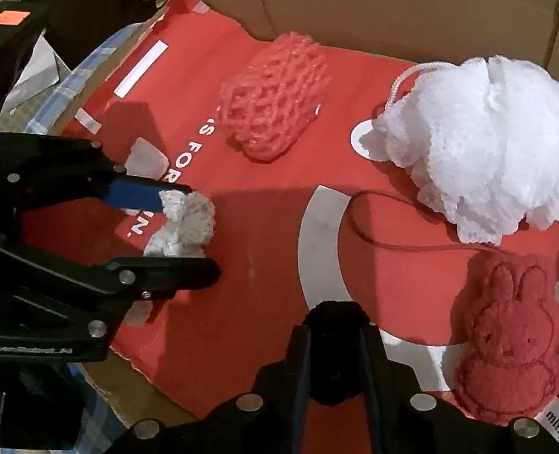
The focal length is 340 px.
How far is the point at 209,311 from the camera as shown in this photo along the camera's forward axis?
6.62 inches

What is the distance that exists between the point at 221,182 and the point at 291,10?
0.145 metres

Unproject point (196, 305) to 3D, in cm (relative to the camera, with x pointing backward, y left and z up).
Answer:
(-17.1, 4.4, -4.0)

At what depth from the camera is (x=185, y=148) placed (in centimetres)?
23.3

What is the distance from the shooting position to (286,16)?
231mm

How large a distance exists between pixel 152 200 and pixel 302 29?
0.568 feet

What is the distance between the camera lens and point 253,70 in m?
0.165

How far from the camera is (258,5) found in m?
0.231

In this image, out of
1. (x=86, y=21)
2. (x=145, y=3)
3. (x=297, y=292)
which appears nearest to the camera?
(x=297, y=292)

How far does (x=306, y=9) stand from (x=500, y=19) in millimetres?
136

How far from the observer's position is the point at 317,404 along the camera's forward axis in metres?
0.132

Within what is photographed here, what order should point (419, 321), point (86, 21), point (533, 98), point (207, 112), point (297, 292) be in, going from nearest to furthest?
point (533, 98) < point (419, 321) < point (297, 292) < point (207, 112) < point (86, 21)

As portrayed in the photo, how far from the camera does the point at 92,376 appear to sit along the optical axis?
0.439 feet

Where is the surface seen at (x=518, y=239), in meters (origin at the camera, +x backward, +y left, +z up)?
(-0.135, -0.115, -0.004)

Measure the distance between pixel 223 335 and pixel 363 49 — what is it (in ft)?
0.702

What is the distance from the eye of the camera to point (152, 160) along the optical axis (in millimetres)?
213

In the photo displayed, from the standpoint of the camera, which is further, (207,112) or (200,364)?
(207,112)

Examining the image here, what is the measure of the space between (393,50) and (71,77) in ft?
1.593

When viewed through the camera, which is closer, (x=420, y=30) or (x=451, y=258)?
(x=451, y=258)

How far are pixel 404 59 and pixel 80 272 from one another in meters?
0.232

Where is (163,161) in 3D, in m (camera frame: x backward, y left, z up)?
(-0.218, 0.079, 0.045)

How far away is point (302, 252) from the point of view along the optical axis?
6.54 inches

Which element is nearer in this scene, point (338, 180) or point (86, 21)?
point (338, 180)
